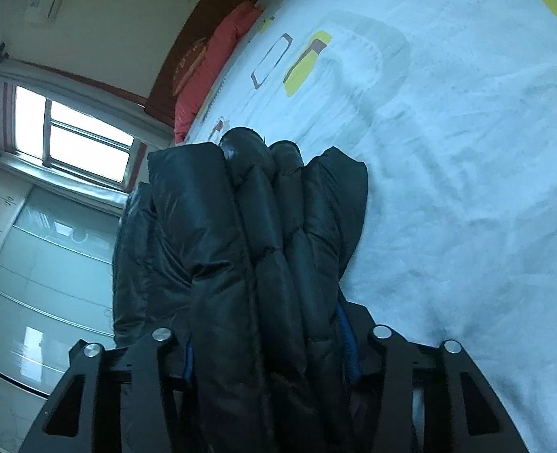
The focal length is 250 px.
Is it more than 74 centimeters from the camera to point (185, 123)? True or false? True
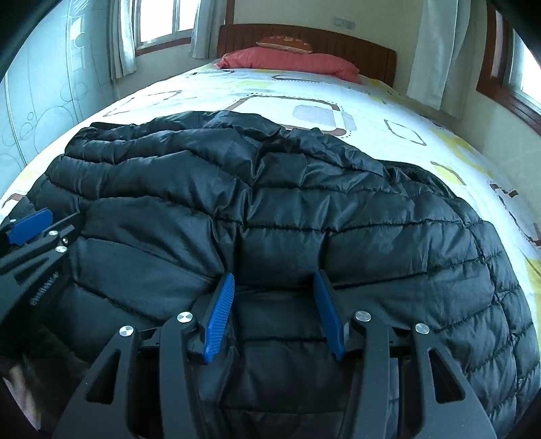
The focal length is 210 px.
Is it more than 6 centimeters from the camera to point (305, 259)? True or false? True
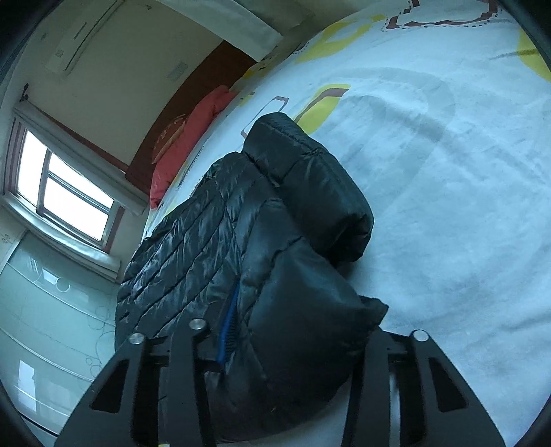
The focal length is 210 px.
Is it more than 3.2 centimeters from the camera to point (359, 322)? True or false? True
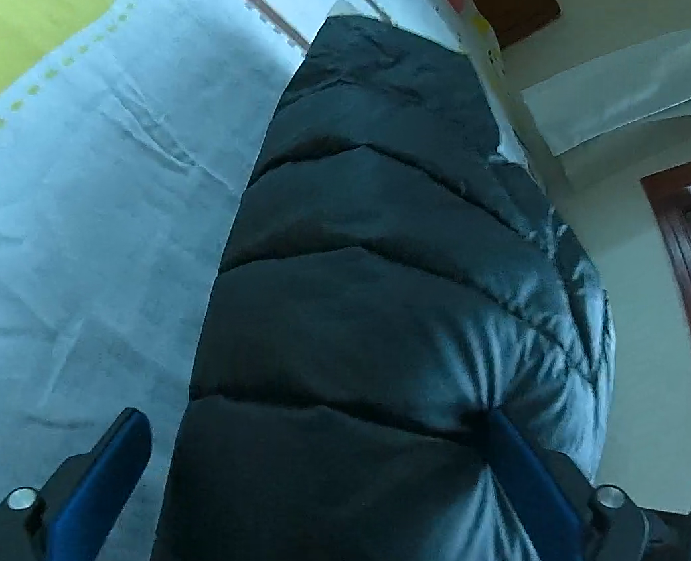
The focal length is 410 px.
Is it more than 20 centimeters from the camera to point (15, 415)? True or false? False
